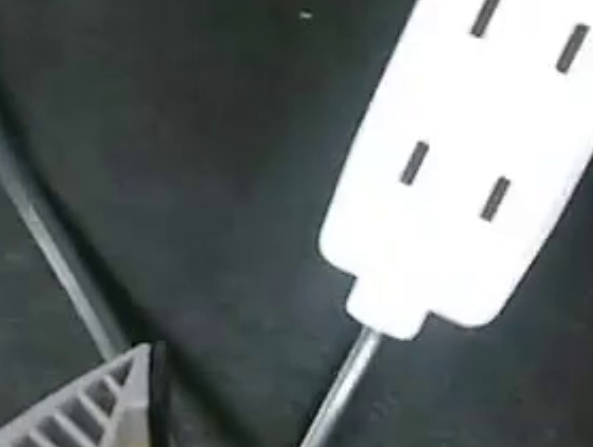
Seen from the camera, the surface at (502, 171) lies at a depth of 13.5 cm.
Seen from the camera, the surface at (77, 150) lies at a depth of 16.2 cm.
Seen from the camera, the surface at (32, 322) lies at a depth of 16.8 cm.
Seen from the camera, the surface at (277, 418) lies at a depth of 16.4 cm.
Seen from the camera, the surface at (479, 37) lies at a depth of 13.4 cm.
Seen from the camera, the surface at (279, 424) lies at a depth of 16.5 cm.
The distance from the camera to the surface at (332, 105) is 15.5 cm.
